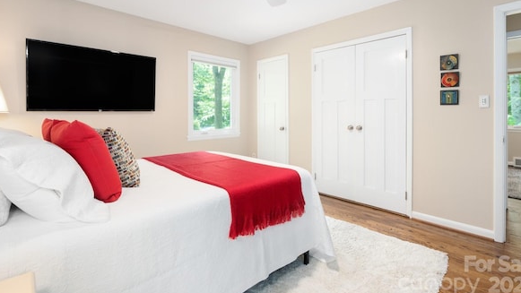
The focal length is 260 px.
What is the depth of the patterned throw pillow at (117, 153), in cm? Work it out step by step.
Edges: (107, 127), (136, 187)
Physical size ~ 40.8 cm
Size in the image = sqrt((136 - 107)**2 + (187 - 127)**2) = 67 px
Depth = focal length * physical size / size in the image = 260 * 40.8 / 67 = 158.3 cm
